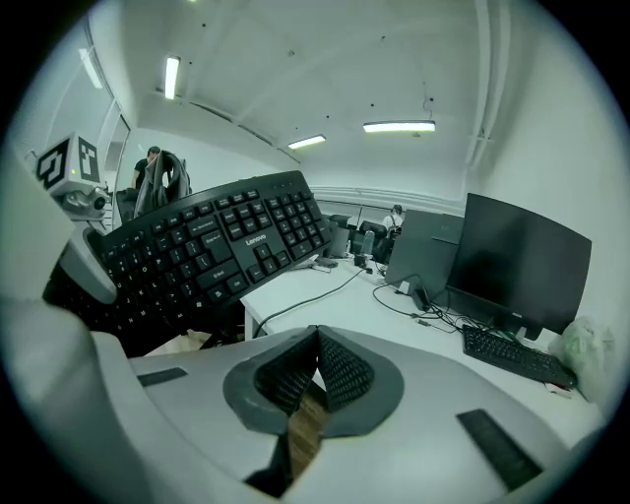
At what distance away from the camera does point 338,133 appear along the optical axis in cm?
303.5

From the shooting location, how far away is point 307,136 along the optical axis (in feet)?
11.120

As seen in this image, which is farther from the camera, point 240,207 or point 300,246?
point 300,246

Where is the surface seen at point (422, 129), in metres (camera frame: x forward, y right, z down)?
(1.572, 1.603, -1.846)

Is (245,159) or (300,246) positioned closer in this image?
(300,246)

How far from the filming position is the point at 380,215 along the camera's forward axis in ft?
11.410

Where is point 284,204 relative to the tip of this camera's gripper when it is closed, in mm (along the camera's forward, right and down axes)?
(97, -38, -121)

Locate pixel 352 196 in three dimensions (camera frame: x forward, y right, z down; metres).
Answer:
(3.615, 0.934, -1.418)

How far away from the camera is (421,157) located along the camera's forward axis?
238.6 cm

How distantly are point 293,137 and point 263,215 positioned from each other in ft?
15.161

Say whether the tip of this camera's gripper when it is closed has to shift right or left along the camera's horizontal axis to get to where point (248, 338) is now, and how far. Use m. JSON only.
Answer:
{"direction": "left", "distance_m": 0.213}

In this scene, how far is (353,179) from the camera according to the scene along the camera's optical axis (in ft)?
11.446

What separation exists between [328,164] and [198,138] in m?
3.424

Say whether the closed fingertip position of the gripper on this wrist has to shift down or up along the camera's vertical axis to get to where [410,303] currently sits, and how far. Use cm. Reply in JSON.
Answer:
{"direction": "down", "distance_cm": 15.2}

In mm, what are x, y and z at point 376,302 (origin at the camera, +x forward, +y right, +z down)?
(479, 208, 176)

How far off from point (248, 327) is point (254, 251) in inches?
14.41

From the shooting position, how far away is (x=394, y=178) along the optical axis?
286.5 centimetres

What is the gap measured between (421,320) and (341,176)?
4.022m

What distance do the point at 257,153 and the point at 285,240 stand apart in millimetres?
4635

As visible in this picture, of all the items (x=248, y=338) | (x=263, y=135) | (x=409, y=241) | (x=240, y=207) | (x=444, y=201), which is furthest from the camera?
(x=263, y=135)

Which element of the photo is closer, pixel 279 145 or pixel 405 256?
pixel 405 256

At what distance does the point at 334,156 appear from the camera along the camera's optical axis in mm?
3729

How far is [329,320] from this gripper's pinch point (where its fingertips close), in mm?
255

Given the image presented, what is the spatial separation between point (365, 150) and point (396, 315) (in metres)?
3.949

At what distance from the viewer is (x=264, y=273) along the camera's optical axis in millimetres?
167

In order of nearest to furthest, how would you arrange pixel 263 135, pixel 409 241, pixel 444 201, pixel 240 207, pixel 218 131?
pixel 240 207 → pixel 409 241 → pixel 444 201 → pixel 218 131 → pixel 263 135

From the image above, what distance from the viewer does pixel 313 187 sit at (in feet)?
13.746
